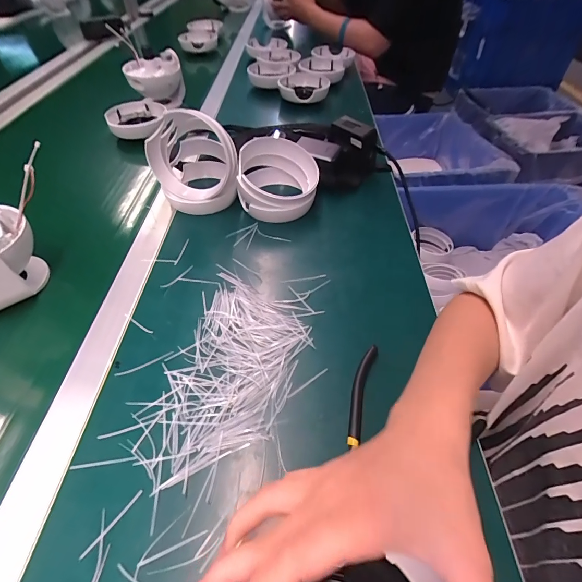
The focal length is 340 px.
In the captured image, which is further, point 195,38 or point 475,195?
point 195,38

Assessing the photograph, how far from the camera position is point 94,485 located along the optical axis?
10.68 inches

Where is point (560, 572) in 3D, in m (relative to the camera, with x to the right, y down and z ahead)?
(0.156, 0.163, 0.195)

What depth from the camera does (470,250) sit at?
0.97 m

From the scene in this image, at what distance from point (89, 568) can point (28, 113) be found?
1.18m

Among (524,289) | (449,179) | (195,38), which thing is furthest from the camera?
(195,38)

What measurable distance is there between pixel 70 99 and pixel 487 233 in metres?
1.22

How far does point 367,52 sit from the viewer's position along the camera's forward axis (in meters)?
1.18

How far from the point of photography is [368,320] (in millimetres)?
375

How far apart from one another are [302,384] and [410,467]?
159mm

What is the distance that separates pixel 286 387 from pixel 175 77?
0.75 meters

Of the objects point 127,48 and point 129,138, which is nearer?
point 129,138

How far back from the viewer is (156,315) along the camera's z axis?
15.13 inches

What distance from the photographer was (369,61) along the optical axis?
1273 mm

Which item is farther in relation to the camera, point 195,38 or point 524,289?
point 195,38

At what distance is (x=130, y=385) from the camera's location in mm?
329

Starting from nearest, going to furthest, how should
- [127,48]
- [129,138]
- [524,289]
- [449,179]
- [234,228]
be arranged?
[524,289] < [234,228] < [129,138] < [127,48] < [449,179]

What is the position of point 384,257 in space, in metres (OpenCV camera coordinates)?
(0.121, -0.044, 0.439)

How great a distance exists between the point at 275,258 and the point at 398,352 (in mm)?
198

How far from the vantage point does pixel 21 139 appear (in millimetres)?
1005

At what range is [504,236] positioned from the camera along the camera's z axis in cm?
95.5

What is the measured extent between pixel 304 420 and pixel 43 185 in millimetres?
1255

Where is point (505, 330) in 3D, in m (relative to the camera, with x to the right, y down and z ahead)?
(0.182, 0.034, 0.286)
